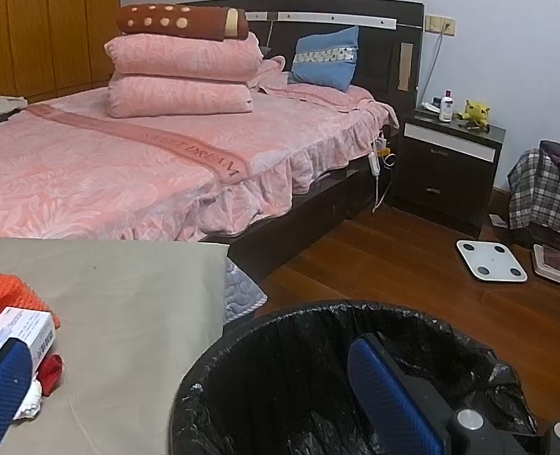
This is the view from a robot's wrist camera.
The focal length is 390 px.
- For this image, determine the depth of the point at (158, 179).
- Roughly 36.6 in
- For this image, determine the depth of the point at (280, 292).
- Roughly 50.8 in
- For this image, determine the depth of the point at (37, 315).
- Roughly 12.8 in
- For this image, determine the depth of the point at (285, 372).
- Roughly 16.6 in
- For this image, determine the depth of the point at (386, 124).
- Roughly 73.9 in
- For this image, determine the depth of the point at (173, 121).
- Roughly 55.9 in
